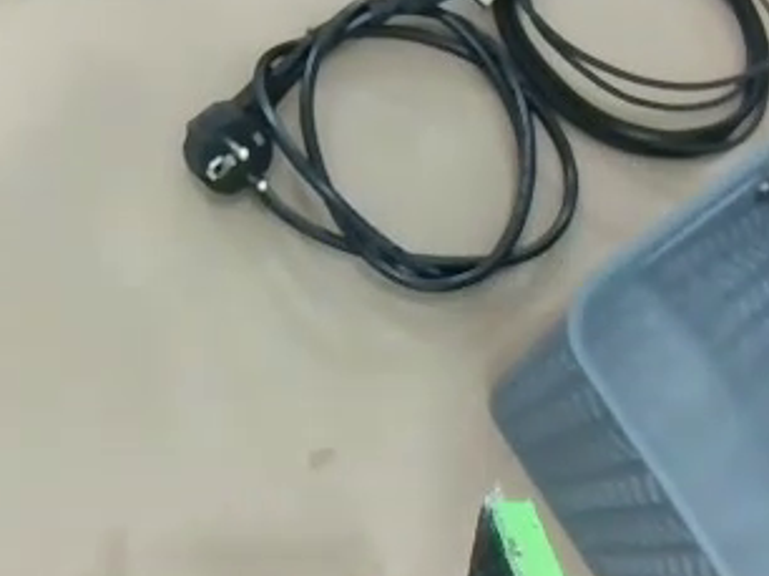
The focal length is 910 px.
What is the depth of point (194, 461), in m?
0.38
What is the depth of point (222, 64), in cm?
44.5
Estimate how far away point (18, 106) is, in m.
0.43
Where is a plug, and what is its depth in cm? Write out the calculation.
Location: (227, 139)
Opposite edges: (200, 113), (253, 184)
Apparent span = √((253 − 200)² + (184 − 113)²) = 89 px
Real span ≈ 3.9 cm
Depth = focal length × real span ÷ apparent span = 910 × 3.9 ÷ 89 = 39.9 cm
